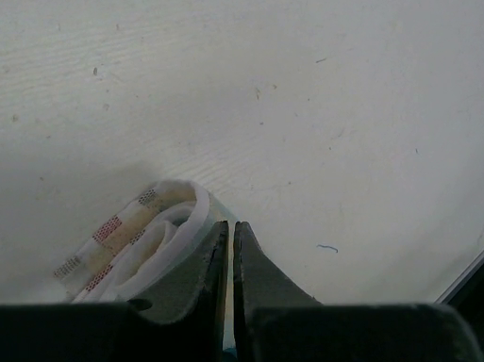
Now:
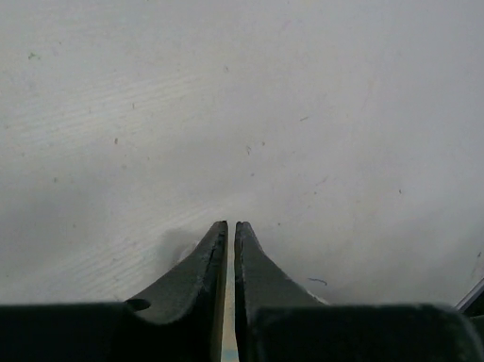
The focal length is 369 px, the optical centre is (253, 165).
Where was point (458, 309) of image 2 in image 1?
[463, 277]
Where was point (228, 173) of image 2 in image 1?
[234, 121]
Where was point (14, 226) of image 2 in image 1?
out of view
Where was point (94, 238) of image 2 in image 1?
[69, 194]
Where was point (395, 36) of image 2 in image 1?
out of view
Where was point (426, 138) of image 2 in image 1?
[446, 93]
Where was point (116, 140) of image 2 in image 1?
[95, 71]
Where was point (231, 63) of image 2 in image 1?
out of view
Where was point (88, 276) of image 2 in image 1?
[61, 242]
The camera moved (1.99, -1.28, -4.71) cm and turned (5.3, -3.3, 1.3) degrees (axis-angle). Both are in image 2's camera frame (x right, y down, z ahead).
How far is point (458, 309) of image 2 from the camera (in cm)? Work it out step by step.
Same point in image 1: (463, 277)
Lens distortion: small
Corrected for the turn = (463, 277) rotated by (-5.3, 3.3, -1.3) degrees = (503, 315)
Shift in x = 503 - 458 = 45 px
Pixels from centre = 503 - 253 = 250 px
Depth = (focal length · move right - pixels from centre · move ahead) / shift = (369 · 1.99 - 250 · (-4.71)) / 45 = (734.31 - (-1177.5)) / 45 = 1911.81 / 45 = 42.5 cm
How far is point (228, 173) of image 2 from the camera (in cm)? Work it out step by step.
Same point in image 1: (234, 121)
Lens distortion: small
Corrected for the turn = (234, 121) rotated by (-5.3, 3.3, -1.3) degrees = (255, 156)
Shift in x = 255 - 228 = 27 px
Pixels from centre = 255 - 253 = 2 px
Depth = (focal length · move right - pixels from centre · move ahead) / shift = (369 · 1.99 - 2 · (-4.71)) / 27 = (734.31 - (-9.42)) / 27 = 743.73 / 27 = 27.5 cm
